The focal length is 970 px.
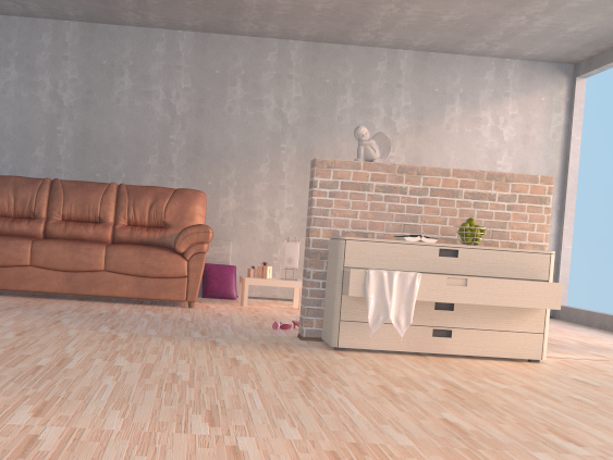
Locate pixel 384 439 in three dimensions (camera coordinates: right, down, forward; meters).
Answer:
(0.23, 0.62, 2.82)

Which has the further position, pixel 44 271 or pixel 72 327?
pixel 44 271

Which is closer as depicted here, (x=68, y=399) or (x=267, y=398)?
(x=68, y=399)

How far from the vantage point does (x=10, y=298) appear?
708cm

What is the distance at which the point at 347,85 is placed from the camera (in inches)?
367

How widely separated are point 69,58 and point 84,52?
150 millimetres

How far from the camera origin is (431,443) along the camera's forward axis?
2826 mm

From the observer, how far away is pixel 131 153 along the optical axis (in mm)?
9074

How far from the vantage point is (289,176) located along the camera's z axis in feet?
30.3

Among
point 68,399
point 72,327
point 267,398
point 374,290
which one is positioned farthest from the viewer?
point 72,327

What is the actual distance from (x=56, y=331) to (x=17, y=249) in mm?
2341

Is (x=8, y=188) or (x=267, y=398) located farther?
(x=8, y=188)

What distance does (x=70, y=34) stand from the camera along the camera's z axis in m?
9.01

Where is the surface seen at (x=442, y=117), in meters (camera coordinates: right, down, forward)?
(1.30, -1.07, 9.42)

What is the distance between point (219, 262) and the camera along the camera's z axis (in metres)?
8.99

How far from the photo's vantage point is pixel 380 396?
366cm

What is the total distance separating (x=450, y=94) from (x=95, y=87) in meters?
3.37

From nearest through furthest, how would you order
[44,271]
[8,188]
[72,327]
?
1. [72,327]
2. [44,271]
3. [8,188]

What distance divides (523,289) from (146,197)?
3.98 meters

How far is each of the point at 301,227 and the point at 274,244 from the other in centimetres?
30

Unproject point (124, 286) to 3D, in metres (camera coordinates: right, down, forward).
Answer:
(-1.39, 0.43, 7.34)

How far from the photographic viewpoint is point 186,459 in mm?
2374

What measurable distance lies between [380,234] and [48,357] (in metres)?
2.26
